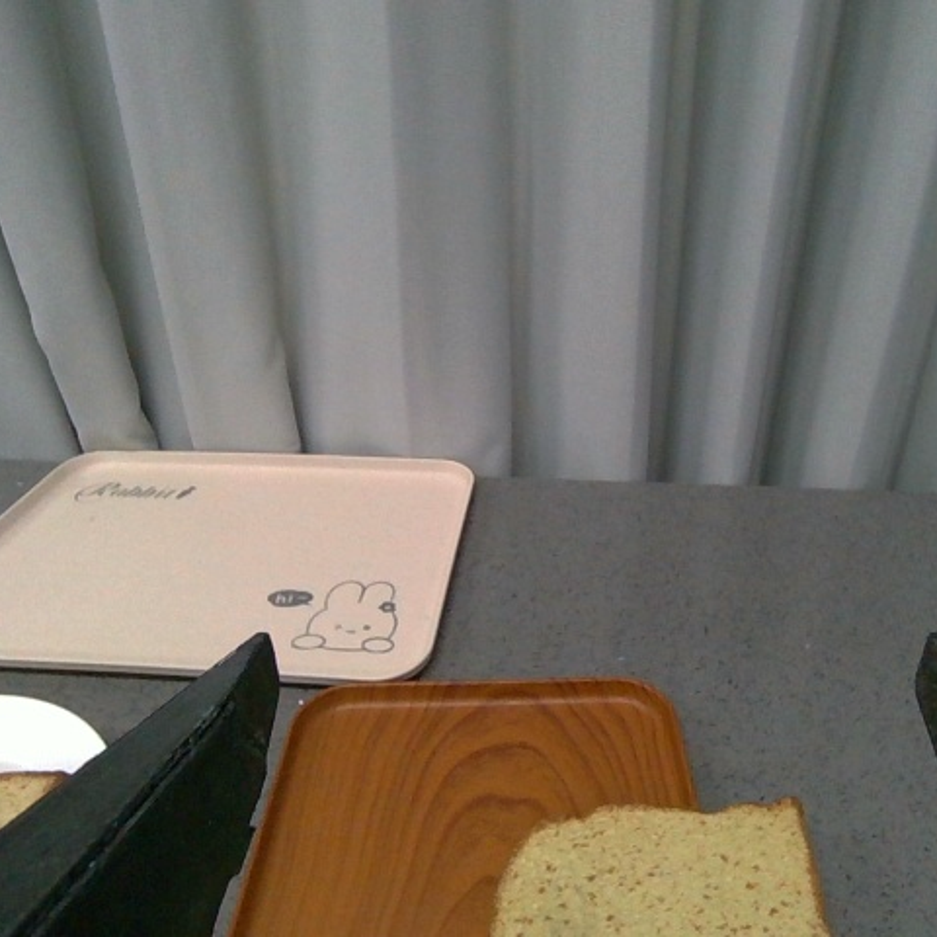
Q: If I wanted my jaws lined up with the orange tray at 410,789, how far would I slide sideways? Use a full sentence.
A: The off-center distance of the orange tray at 410,789 from the gripper centerline is 6.6 centimeters to the left.
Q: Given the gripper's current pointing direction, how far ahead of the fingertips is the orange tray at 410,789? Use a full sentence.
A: The along-axis distance from the fingertips to the orange tray at 410,789 works out to 19.8 centimeters.
